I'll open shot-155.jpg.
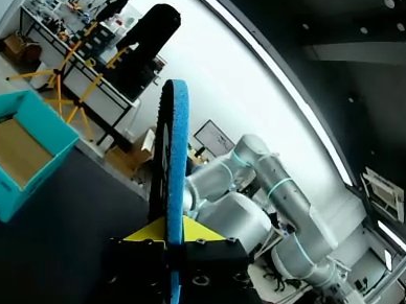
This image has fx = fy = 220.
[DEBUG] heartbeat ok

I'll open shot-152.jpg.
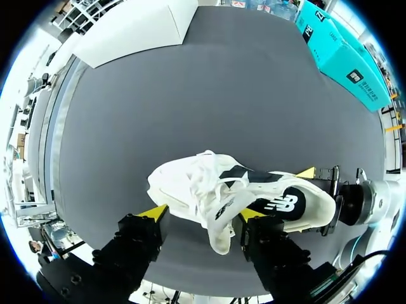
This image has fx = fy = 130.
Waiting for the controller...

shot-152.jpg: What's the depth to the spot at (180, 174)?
0.18 m.
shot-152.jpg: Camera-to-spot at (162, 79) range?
0.26 m.
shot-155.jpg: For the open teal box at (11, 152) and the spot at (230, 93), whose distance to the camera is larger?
The spot at (230, 93).
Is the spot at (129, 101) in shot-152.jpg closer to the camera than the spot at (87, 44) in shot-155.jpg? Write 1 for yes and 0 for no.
1
